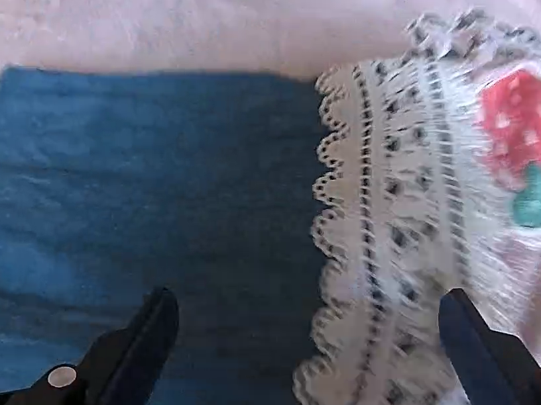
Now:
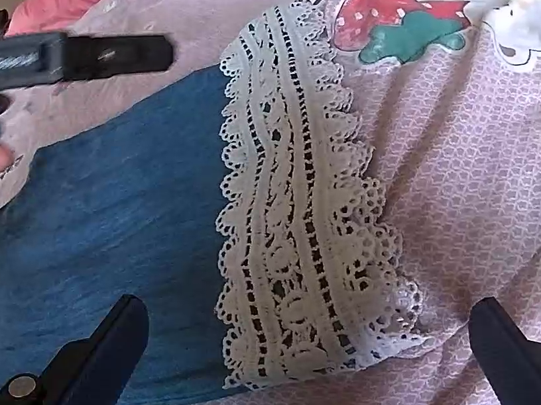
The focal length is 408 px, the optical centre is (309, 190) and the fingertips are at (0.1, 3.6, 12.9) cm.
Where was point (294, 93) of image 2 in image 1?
[451, 248]
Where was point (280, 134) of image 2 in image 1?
[416, 294]
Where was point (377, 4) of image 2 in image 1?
[535, 125]
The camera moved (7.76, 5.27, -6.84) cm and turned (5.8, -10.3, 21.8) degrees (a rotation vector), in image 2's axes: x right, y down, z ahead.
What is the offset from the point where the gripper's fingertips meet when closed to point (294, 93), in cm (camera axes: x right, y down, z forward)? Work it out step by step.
Same point in image 1: (451, 248)
Lens distortion: small
Corrected for the turn = (451, 248) rotated by (-5.8, 10.3, -21.8) degrees = (562, 219)
Parallax in x = 562 - 294 = 268 px
Pixels from centre = 562 - 309 = 253 px
Depth = (focal length * move right - pixels from centre * move ahead) / parallax = (408 * 7.76 - 253 * (-6.84)) / 268 = (3166.08 - (-1730.52)) / 268 = 4896.6 / 268 = 18.3 cm
Right of the camera = (x - centre x) * depth / focal length = (294 - 309) * 18.3 / 408 = -0.7 cm
Down from the camera = (y - centre y) * depth / focal length = (93 - 190) * 18.3 / 408 = -4.4 cm
From the fingertips = (right, down, depth) - fingertips = (-0.7, -4.4, 18.3) - (0.1, 3.6, 12.9) = (-0.8, -8.0, 5.4) cm
Between the fingers? no
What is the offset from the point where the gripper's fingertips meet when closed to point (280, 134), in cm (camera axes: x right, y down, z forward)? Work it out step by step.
Same point in image 1: (416, 294)
Lens distortion: small
Corrected for the turn = (416, 294) rotated by (-5.8, 10.3, -21.8) degrees = (545, 281)
Parallax in x = 545 - 280 = 265 px
Pixels from centre = 545 - 309 = 236 px
Depth = (focal length * move right - pixels from centre * move ahead) / parallax = (408 * 7.76 - 236 * (-6.84)) / 265 = (3166.08 - (-1614.24)) / 265 = 4780.32 / 265 = 18.0 cm
Right of the camera = (x - centre x) * depth / focal length = (280 - 309) * 18.0 / 408 = -1.3 cm
Down from the camera = (y - centre y) * depth / focal length = (134 - 190) * 18.0 / 408 = -2.5 cm
From the fingertips = (right, down, depth) - fingertips = (-1.3, -2.5, 18.0) - (0.1, 3.6, 12.9) = (-1.4, -6.1, 5.1) cm
Between the fingers? no
